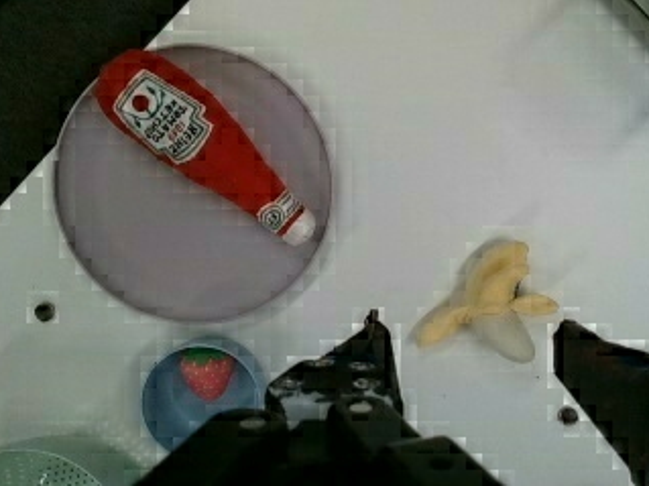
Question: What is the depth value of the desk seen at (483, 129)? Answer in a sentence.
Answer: That's 59.0 cm.

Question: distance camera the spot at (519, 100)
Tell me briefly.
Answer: Roughly 58.9 cm from the viewpoint.

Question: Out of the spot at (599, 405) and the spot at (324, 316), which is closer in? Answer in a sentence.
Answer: It's the spot at (599, 405).

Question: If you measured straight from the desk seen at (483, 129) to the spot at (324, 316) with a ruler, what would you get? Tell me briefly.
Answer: Just about 23.3 cm.

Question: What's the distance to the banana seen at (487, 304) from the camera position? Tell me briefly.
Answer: Maybe 57.6 cm.

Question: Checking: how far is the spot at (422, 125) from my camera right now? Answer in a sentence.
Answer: The spot at (422, 125) sits about 59.2 cm away.

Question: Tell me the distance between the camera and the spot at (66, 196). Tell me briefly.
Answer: 59.3 cm.

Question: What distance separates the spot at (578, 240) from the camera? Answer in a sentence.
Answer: I'd say 58.8 cm.

